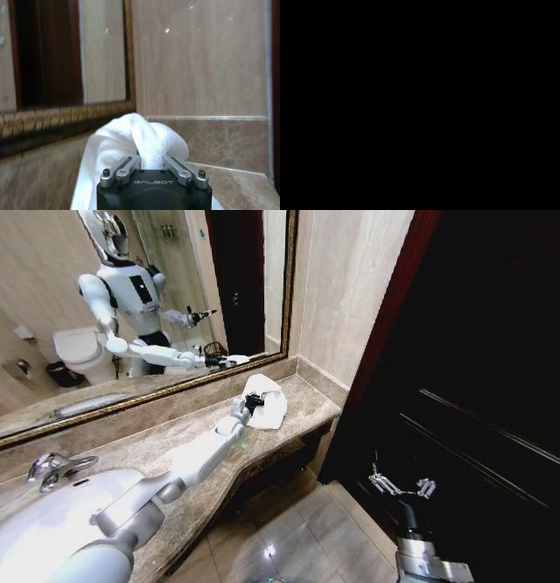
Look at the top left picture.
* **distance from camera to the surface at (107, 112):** 322mm
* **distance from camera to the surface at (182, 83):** 451mm
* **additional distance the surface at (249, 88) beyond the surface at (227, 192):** 83mm
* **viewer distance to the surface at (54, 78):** 575mm
